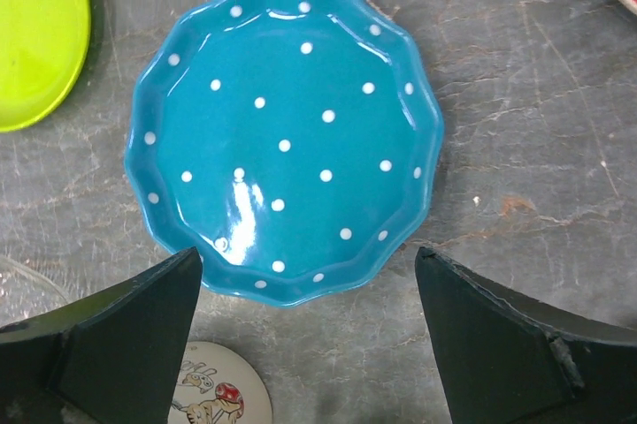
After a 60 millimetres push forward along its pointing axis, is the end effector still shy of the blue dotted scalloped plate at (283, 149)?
yes
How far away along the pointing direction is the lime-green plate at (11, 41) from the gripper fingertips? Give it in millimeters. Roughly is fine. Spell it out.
one hundred ninety-eight millimetres
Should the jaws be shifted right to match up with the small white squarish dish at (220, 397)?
no
